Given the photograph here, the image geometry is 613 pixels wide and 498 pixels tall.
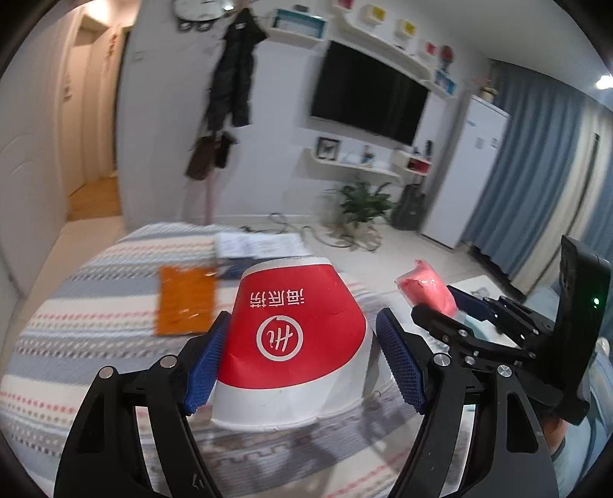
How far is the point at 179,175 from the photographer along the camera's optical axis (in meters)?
1.424

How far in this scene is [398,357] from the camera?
0.283ft

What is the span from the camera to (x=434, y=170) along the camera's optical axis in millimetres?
2287

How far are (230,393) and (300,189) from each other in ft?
6.178

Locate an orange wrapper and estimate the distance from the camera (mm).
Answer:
(186, 302), 252 mm

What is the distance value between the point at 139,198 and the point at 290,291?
1.812 m

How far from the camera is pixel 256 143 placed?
1.506 meters

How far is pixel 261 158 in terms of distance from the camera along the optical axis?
5.227 feet

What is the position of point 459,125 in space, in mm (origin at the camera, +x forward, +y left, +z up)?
(1839, -1626, 1364)

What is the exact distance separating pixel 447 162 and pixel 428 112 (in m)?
0.574

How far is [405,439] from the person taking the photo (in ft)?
0.595

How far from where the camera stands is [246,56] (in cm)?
82.0

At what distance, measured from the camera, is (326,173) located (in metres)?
1.867

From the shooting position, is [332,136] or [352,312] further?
[332,136]

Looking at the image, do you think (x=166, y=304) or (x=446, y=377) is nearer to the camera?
(x=446, y=377)

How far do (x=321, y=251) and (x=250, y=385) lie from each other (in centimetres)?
168.0

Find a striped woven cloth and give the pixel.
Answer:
(77, 326)

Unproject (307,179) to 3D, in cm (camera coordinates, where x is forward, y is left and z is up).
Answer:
(183.9, -0.5, 59.1)

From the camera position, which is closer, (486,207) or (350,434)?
(350,434)
